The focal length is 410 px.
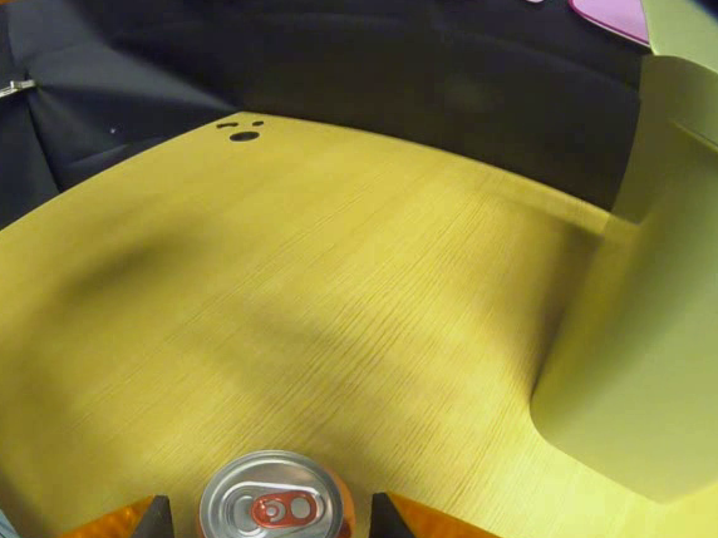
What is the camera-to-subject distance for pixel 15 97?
557 millimetres

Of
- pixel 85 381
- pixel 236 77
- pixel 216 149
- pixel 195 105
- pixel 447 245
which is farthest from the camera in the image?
pixel 195 105

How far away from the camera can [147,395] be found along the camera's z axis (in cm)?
24.1

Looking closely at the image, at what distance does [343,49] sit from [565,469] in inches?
25.26

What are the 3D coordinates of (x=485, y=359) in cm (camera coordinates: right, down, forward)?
(10.0, 7.3, 29.4)

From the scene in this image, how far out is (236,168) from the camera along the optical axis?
546mm

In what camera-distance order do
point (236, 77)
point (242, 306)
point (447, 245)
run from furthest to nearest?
point (236, 77) > point (447, 245) > point (242, 306)

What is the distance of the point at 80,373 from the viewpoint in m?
0.248

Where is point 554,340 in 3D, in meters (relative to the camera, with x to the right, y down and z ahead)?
(0.172, 0.059, 0.315)

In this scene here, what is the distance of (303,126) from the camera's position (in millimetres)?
714

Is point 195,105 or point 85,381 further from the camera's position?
point 195,105

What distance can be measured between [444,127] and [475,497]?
56.9 centimetres

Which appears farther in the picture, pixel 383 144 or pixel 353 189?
pixel 383 144

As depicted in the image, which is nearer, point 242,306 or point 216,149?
point 242,306

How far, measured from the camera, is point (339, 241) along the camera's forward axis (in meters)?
0.404

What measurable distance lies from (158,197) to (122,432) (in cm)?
36.8

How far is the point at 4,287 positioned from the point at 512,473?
52.9cm

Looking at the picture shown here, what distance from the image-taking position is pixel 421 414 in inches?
9.86

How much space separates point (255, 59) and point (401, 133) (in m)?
0.298

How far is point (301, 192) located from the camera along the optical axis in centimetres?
48.8

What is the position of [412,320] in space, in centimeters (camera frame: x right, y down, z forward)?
(4.4, 4.5, 32.2)

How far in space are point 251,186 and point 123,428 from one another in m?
0.376

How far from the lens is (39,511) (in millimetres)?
151
